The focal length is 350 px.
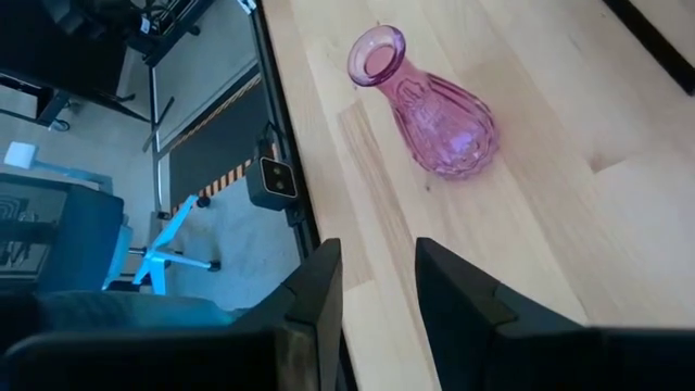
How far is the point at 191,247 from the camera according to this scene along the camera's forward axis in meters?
1.849

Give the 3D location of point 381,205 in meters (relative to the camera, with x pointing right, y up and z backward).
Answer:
(0.034, -0.013, -0.335)

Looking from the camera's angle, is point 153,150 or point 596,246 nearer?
point 596,246

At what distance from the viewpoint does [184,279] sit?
1821 millimetres

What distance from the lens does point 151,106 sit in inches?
96.36

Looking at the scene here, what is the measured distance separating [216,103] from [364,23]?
181.7 centimetres

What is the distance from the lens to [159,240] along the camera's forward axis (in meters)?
1.869

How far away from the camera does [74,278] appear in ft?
4.497

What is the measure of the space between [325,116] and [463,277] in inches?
13.70

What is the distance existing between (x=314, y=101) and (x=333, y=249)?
35.0 centimetres

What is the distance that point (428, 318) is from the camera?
9.0cm

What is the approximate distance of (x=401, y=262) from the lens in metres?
0.311

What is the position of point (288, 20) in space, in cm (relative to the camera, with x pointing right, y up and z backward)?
(-7.9, 23.7, -48.4)

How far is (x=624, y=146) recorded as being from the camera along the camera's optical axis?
0.774ft

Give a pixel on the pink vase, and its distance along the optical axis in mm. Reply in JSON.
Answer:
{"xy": [422, 103], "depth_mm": 219}

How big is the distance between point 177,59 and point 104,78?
48.1 cm

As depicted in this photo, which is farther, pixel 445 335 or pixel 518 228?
pixel 518 228

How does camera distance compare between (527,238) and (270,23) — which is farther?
(270,23)
